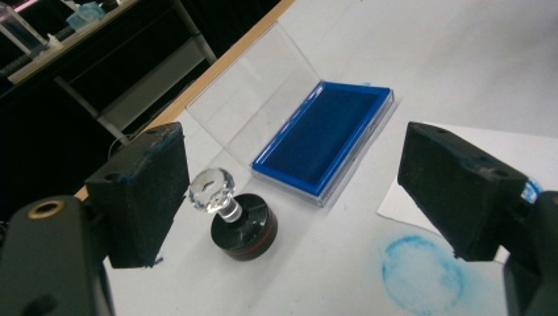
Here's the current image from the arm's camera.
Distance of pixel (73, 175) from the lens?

Roughly 150.4 cm

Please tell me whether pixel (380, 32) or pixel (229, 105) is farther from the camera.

Pixel (380, 32)

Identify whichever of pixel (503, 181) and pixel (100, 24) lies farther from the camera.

Pixel (100, 24)

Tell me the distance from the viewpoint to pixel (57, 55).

Roughly 106.8 cm

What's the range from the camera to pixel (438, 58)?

Roughly 30.0 cm

